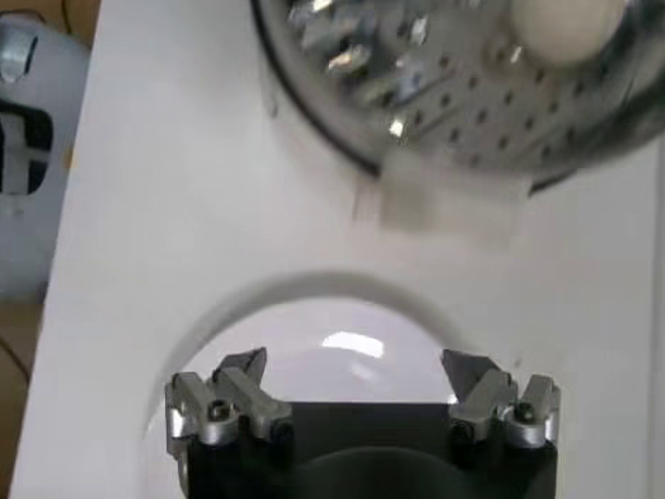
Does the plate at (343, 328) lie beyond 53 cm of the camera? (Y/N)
N
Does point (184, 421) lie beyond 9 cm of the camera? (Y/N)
Y
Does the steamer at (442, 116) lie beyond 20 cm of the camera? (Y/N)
Y
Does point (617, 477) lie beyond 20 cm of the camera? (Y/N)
Y
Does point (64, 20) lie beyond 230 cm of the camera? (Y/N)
N
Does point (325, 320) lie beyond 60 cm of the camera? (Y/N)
N
